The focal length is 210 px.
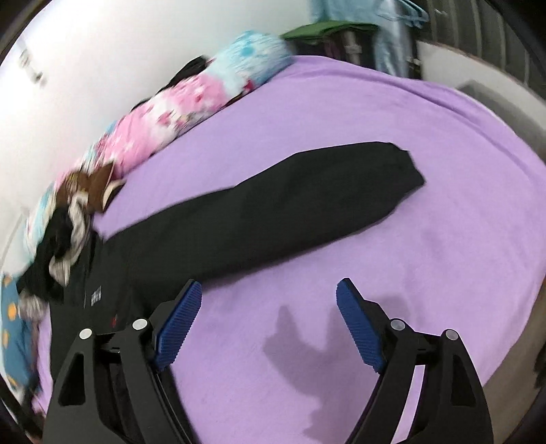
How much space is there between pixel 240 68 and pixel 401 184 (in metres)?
0.754

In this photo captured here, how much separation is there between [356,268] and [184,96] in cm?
83.1

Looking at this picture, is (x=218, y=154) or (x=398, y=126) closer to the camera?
(x=398, y=126)

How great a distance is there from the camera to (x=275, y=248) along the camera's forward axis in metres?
0.240

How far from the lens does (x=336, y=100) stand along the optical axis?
1.284 ft

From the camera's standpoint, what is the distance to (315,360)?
0.178 meters

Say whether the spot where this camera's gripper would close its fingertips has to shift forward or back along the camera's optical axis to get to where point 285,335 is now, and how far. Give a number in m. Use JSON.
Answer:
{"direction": "forward", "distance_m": 0.074}

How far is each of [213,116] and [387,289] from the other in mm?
731

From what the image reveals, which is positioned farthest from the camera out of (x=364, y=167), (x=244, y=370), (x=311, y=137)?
(x=311, y=137)

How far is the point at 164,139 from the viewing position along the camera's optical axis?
0.670 meters

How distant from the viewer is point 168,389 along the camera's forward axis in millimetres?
198

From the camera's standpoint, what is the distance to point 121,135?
2.242 feet

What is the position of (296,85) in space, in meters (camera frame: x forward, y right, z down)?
(0.520, 0.083, -0.428)

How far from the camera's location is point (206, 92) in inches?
25.65

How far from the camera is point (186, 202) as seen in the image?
15.40 inches

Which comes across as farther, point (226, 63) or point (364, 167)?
point (226, 63)

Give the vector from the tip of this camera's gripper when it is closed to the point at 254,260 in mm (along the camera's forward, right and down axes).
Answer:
(109, -17, 0)

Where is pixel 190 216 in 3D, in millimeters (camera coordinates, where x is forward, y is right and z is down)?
(353, -136, -22)

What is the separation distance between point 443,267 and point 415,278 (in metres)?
0.038

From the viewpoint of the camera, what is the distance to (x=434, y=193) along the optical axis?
0.204 meters

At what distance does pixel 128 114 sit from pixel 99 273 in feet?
2.781

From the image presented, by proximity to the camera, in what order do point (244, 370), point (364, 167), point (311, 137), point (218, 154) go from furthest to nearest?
point (218, 154)
point (311, 137)
point (364, 167)
point (244, 370)

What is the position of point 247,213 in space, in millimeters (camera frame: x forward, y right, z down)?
(298, -29, -20)

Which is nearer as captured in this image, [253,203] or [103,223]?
[253,203]

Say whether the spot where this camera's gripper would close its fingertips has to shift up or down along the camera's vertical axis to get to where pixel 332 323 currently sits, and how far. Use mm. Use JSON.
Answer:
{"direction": "down", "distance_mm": 61}

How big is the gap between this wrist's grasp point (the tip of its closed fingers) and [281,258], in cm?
12.8

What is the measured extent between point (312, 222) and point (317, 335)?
13.0cm
